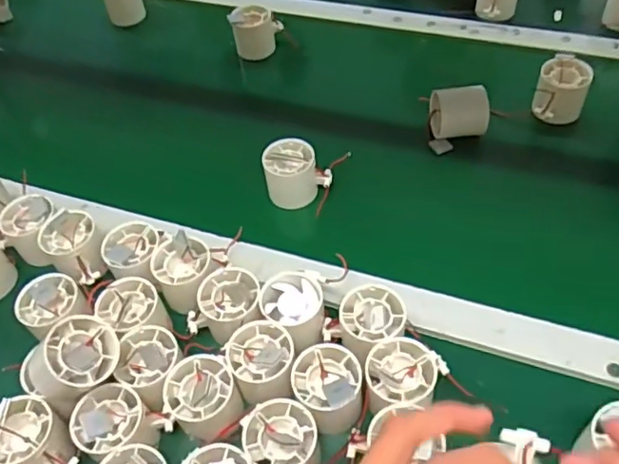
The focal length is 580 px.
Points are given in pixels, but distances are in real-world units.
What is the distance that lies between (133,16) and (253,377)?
2.093 feet

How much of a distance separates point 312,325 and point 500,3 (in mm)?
541

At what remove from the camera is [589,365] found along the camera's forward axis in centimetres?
48.5

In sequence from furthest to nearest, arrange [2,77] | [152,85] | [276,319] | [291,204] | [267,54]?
[2,77]
[152,85]
[267,54]
[291,204]
[276,319]

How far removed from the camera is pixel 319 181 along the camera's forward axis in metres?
0.61

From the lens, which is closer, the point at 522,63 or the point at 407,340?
the point at 407,340

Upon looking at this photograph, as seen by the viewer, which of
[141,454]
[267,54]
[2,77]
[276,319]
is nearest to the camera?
[141,454]

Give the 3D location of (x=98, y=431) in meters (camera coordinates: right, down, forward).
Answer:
(-0.161, 0.152, 0.444)

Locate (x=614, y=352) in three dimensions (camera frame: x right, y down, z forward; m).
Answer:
(0.254, 0.100, 0.486)

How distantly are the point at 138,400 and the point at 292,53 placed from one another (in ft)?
1.83

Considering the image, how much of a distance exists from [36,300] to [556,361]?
452 millimetres

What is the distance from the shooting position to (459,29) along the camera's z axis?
2.623ft

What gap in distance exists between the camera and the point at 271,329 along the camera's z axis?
1.578 feet

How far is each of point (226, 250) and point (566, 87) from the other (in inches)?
16.04

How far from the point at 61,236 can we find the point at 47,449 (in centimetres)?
20.9

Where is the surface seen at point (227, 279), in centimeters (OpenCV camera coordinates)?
(-7.2, 4.2, 51.5)

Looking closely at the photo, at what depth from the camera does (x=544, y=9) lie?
2.809ft

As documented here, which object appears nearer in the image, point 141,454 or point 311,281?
point 141,454

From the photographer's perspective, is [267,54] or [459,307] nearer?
[459,307]

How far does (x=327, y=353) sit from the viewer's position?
1.513 feet

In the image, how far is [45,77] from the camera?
93.7 centimetres

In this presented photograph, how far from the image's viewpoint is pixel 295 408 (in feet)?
1.44

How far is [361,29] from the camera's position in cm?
90.7
